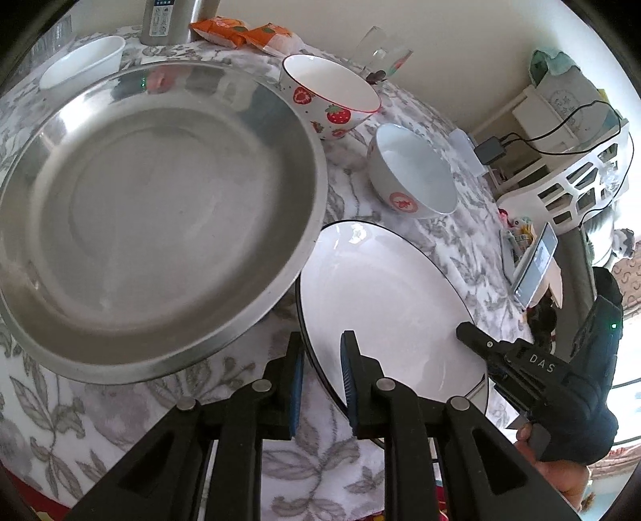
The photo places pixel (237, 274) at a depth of 13cm.
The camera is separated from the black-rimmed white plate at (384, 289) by 18cm.
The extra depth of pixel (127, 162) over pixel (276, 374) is 3cm.
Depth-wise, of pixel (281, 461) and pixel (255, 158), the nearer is pixel (281, 461).
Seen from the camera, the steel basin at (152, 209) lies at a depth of 12cm.
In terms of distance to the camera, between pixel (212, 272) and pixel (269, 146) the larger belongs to pixel (269, 146).
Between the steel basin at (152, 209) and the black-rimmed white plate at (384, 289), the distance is 17cm.
